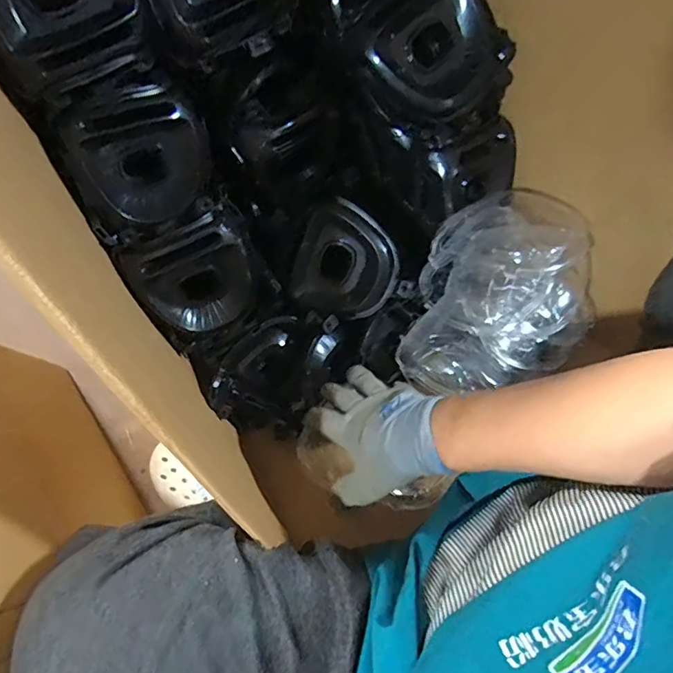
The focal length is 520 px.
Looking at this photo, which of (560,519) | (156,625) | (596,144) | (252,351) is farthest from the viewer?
(252,351)

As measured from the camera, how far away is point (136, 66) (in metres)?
0.45

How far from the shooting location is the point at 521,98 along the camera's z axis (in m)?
0.54

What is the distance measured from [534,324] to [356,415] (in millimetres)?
196

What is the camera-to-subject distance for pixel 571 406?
0.37 meters

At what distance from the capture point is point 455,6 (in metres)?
0.47

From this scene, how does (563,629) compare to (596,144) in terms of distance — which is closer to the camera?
(563,629)

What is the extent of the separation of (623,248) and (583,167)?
3.74 inches

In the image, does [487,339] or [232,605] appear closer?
[232,605]

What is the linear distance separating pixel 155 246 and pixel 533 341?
0.39m

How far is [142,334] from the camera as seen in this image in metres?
0.60

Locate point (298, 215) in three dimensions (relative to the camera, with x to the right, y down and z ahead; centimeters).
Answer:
(-4.1, -12.8, 56.0)

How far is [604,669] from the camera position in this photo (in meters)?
0.24

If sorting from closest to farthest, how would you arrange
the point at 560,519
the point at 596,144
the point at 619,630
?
the point at 619,630, the point at 560,519, the point at 596,144

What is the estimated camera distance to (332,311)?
58.0 centimetres

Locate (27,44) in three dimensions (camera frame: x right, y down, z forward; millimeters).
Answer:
(-237, -224, 405)

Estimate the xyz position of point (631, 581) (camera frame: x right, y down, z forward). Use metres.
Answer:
(0.144, 0.120, 0.255)

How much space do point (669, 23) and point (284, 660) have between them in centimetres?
51.7

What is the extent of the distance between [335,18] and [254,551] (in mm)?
481

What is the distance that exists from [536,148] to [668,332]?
23.9cm

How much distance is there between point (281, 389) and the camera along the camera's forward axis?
0.63 metres

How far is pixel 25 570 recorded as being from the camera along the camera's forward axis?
1.450ft

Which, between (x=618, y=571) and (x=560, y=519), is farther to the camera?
(x=560, y=519)
